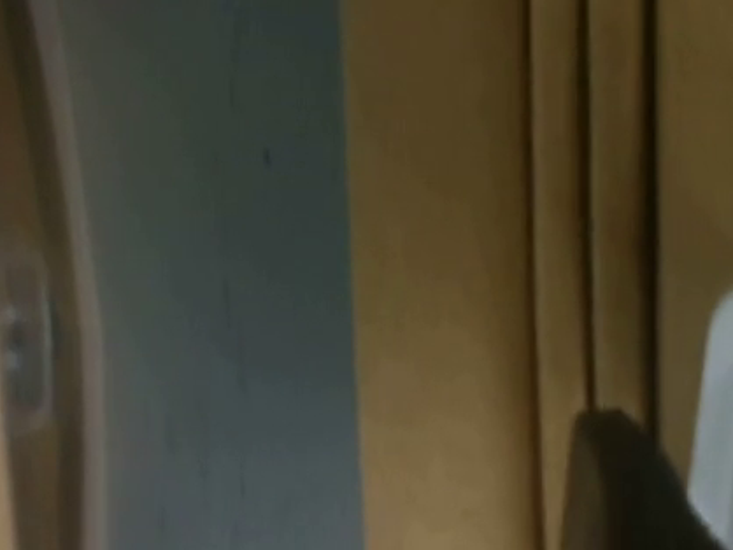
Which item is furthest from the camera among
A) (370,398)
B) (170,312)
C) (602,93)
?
(170,312)

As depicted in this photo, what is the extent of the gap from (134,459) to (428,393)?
71 mm

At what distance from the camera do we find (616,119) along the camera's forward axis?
14.1 centimetres

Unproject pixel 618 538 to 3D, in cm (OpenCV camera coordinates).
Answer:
(2.0, 2.2, 8.8)

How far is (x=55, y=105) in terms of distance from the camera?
20.0 cm

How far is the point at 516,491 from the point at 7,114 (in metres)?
0.118

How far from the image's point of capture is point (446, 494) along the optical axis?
0.522 ft

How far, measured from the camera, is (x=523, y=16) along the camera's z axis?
0.478 ft

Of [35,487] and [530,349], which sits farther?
[35,487]

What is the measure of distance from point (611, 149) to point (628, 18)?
1.7cm

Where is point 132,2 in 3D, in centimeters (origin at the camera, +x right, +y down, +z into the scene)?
(-4.2, -4.9, 19.1)

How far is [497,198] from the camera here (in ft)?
0.492

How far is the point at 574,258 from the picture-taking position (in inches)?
5.72

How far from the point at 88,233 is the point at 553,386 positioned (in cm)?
9.8

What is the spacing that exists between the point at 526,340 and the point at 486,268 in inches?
0.46

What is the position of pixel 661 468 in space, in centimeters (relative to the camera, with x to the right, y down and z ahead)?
(2.7, 1.8, 9.9)

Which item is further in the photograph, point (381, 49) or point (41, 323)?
point (41, 323)

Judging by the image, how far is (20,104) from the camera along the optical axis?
0.655ft

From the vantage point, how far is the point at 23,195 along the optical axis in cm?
20.1

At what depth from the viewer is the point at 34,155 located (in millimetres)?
201

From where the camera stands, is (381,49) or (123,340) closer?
(381,49)

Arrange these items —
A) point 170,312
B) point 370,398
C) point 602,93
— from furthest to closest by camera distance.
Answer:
point 170,312 → point 370,398 → point 602,93
